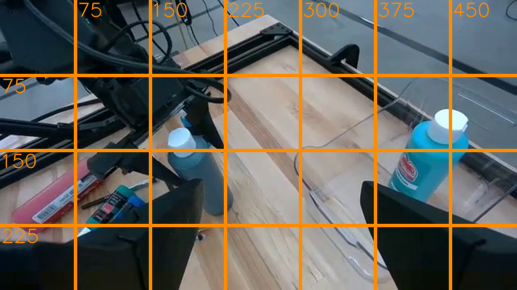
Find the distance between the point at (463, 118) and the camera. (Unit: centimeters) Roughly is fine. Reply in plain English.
The camera sees the point at (463, 118) at a depth of 24 centimetres.
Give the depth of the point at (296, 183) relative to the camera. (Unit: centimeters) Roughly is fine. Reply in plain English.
The camera is separated from the point at (296, 183) by 42 centimetres.
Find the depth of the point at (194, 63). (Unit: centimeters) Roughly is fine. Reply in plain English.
In this image, the depth of the point at (194, 63) is roughly 63 centimetres.
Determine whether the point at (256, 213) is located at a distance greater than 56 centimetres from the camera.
No.
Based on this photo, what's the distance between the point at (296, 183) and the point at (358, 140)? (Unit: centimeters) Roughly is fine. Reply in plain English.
Going straight from the point at (296, 183) to the point at (358, 140) covers 13 centimetres.
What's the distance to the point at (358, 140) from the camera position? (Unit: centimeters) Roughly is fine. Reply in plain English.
The estimated depth of the point at (358, 140) from the camera is 45 centimetres.
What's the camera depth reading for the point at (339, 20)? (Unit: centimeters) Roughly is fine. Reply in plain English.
The range from the camera to the point at (339, 20) is 231 centimetres.
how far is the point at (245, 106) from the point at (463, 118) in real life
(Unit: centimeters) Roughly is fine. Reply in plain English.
Going straight from the point at (463, 118) to the point at (245, 106) covers 37 centimetres.
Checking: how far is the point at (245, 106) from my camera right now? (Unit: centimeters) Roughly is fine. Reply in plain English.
The distance between the camera and the point at (245, 106) comes out to 54 centimetres.
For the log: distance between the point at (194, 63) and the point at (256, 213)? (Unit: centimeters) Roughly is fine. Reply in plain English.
The straight-line distance between the point at (194, 63) and the point at (256, 213) is 41 centimetres.
